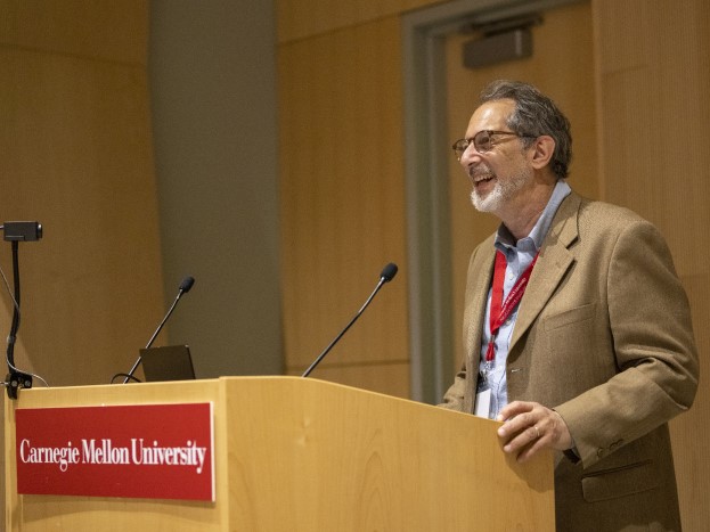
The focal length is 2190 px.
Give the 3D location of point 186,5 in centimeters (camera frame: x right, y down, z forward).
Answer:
(-83, -128, 1078)

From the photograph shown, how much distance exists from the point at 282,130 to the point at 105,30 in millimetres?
1743

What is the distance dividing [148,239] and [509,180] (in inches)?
187

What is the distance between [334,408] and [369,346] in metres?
6.87

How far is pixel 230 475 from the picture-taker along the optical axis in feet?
11.4

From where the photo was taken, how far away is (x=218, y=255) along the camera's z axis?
10.9m

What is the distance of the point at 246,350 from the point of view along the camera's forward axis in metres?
11.0

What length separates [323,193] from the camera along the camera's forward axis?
11.0 m

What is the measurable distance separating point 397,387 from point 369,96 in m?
1.44

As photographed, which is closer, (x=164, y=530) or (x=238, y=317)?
(x=164, y=530)

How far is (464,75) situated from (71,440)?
6395mm

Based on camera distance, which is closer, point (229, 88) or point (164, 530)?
point (164, 530)

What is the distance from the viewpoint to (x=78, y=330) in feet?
31.0

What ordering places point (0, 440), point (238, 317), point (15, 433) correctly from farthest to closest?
point (238, 317) > point (0, 440) > point (15, 433)

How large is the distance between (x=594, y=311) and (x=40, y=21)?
199 inches

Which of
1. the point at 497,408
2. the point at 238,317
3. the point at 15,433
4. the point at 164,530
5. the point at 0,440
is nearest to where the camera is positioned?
the point at 164,530

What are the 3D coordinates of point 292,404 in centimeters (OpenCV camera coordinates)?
(-10, 23, 360)

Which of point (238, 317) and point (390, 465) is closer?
point (390, 465)

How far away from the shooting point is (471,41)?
10131 mm

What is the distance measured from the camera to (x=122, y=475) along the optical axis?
386 cm

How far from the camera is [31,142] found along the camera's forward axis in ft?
30.4

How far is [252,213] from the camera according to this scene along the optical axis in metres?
11.2

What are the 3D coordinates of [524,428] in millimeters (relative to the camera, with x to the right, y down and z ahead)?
(322, 309, 4155)
